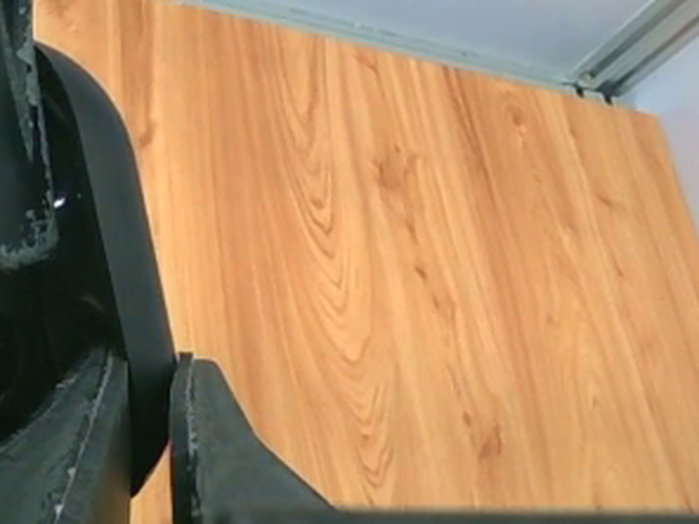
### What is the distance between the camera and the spot at pixel (x=367, y=64)?
Somewhere near 71.3 cm.

### Is the spot at pixel (x=220, y=461) in front of the spot at pixel (x=549, y=69), as seen from the camera? Write 1 for yes and 0 for no.
1

### is the camera less than 120 cm away from the spot at pixel (x=650, y=357)
Write 1 for yes and 0 for no.
1

